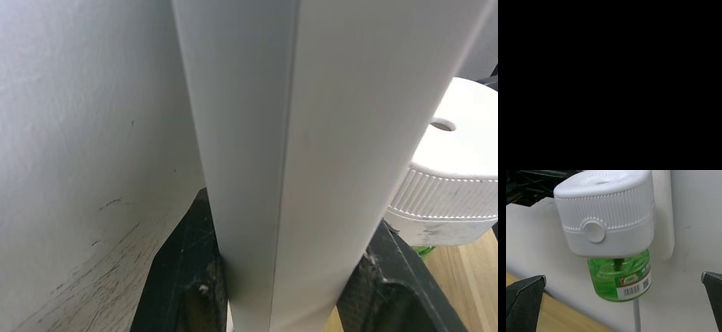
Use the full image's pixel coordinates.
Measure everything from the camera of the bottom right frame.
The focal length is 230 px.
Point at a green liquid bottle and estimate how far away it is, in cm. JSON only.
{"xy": [620, 274], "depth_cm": 15.1}
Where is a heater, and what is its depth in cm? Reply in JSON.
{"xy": [605, 210], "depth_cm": 11.8}
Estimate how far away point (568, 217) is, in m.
0.13
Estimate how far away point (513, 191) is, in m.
0.19
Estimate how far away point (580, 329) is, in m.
0.38
